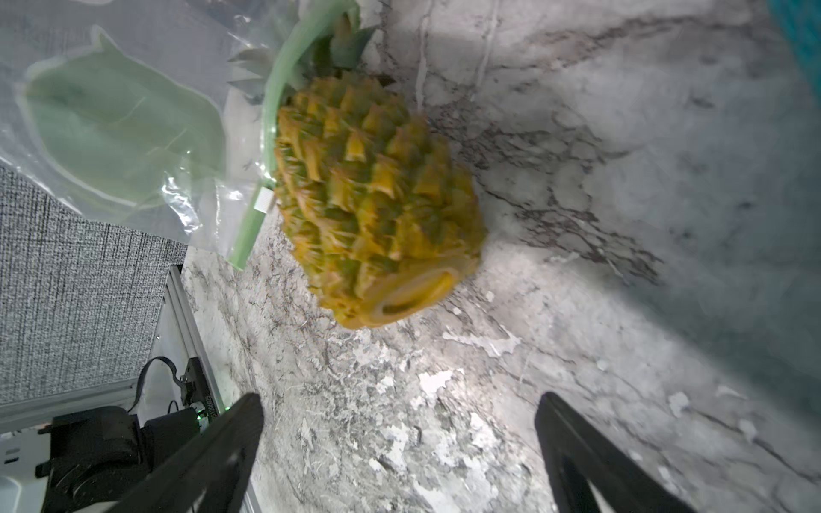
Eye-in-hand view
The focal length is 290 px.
side-to-side offset of the pineapple from fingertips
(Unit: centimeters)
left by 0.8 centimetres
Tool tip moves 2.3 centimetres along its heading. Still short of the pineapple afterwards? True or false?
true
In the image, to point at the pineapple, up or down for the end effector?
up
